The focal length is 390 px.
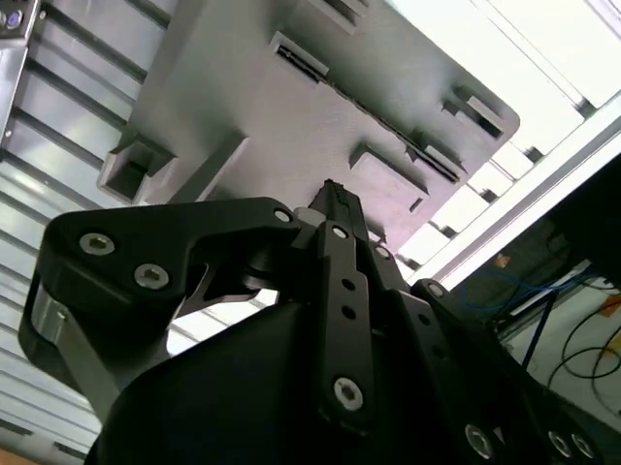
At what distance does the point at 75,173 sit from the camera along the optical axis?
0.29 meters

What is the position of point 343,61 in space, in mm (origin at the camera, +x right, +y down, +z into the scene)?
(21, -103, 234)

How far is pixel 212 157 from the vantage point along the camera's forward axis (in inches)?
8.78

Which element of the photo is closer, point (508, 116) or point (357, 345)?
point (357, 345)

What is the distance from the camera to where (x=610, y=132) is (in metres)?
0.25

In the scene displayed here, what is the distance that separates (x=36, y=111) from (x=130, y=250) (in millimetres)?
266

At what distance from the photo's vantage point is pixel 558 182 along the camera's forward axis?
270 mm

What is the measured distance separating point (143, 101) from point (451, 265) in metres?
0.26

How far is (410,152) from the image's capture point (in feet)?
0.82

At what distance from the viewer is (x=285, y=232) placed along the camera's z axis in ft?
0.37

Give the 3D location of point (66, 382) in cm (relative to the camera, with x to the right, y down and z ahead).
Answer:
(-5.4, 3.4, 8.5)

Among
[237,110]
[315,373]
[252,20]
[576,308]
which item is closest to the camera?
[315,373]

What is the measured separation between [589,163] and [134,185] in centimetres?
31.1

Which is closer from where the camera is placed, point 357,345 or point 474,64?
point 357,345

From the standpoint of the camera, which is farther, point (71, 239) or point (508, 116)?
point (508, 116)

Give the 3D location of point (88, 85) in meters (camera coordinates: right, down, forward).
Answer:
(-0.151, -0.099, 0.260)

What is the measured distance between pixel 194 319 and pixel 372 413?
32.9cm

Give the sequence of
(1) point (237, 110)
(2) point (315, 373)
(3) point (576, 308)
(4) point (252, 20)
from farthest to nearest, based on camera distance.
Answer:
(3) point (576, 308) → (1) point (237, 110) → (4) point (252, 20) → (2) point (315, 373)

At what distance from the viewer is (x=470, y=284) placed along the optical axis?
4.165ft

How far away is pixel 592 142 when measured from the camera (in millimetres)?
254

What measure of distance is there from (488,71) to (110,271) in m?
0.24

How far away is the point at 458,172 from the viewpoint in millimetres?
242

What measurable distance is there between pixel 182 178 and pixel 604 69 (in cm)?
28.4
